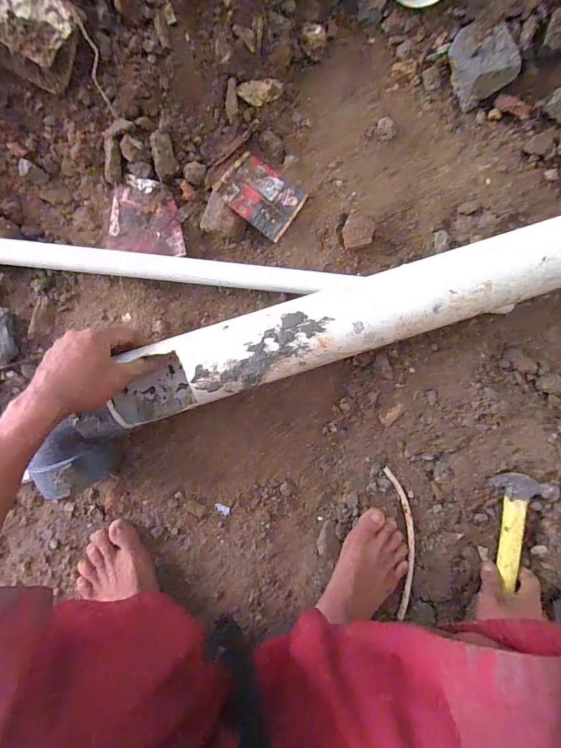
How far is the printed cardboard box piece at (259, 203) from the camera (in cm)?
51.0
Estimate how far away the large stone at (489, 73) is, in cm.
53.8
